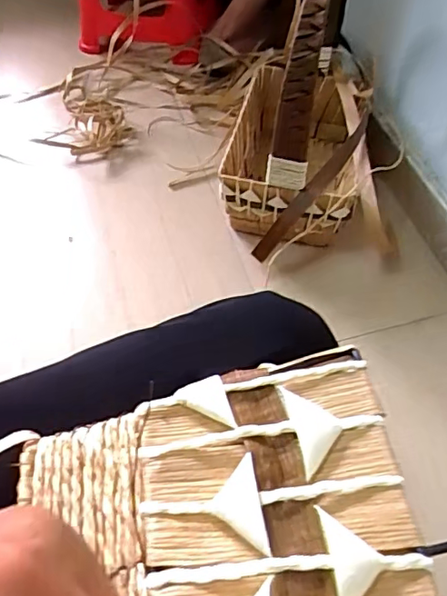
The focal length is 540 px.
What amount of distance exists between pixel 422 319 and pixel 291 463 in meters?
0.739

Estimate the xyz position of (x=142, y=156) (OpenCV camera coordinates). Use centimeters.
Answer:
(-17.5, -30.4, 113.2)

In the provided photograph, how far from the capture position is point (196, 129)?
1.177 meters

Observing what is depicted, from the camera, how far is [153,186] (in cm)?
108.0

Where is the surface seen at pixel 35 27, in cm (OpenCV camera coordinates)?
(-51.7, -74.4, 142.6)

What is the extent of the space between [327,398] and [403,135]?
90.1cm

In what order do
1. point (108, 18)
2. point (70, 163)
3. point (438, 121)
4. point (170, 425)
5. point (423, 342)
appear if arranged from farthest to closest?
point (108, 18)
point (70, 163)
point (438, 121)
point (423, 342)
point (170, 425)

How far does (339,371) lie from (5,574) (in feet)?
0.492

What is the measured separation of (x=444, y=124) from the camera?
961 millimetres

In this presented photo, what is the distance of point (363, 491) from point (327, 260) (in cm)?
78.1

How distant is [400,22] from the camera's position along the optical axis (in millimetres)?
1041

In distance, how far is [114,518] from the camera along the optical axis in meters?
0.208

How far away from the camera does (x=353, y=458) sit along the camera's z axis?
0.217m

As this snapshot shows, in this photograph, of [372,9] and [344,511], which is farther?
[372,9]

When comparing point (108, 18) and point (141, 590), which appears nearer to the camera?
point (141, 590)

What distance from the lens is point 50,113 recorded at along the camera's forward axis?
1.202 m

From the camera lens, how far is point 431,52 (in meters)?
0.989

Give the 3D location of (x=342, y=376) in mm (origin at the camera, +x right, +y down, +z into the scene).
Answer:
(52, 34, 235)

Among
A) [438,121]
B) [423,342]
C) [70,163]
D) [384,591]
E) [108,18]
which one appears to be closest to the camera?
[384,591]

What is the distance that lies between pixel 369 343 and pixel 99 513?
2.381ft

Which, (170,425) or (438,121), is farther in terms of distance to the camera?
(438,121)

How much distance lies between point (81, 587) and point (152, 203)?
961 mm

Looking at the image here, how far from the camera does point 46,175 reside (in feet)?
3.604
